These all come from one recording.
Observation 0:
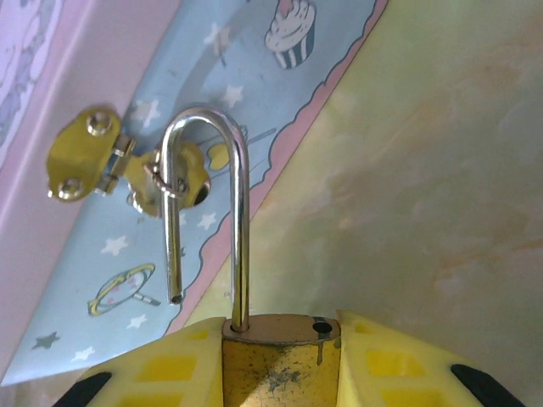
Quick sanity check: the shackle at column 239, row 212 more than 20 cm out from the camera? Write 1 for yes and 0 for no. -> 0
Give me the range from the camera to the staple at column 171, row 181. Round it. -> Approx. 8 cm
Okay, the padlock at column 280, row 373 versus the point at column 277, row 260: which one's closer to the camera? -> The padlock at column 280, row 373
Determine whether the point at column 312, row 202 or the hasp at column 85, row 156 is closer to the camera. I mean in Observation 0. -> The hasp at column 85, row 156
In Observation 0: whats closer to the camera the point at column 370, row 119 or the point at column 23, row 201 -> The point at column 23, row 201
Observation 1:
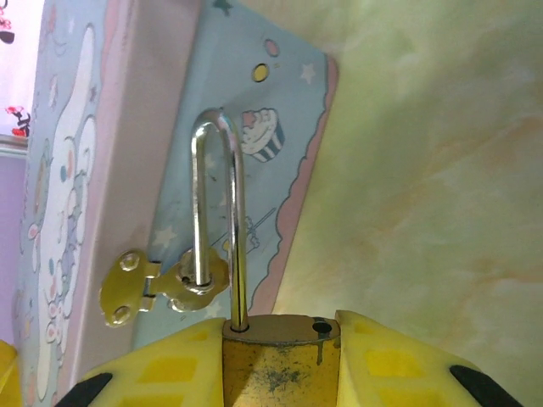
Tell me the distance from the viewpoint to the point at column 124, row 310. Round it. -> Approx. 10 cm
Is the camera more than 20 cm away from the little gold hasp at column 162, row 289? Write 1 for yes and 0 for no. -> 0
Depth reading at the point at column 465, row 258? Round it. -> Approx. 9 cm
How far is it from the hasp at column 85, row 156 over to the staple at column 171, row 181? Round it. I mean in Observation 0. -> Approx. 2 cm
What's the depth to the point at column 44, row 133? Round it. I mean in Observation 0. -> Approx. 7 cm
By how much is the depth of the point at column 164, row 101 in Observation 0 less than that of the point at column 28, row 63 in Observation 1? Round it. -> 46 cm
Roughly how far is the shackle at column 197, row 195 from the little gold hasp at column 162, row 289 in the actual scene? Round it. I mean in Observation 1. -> Approx. 3 cm
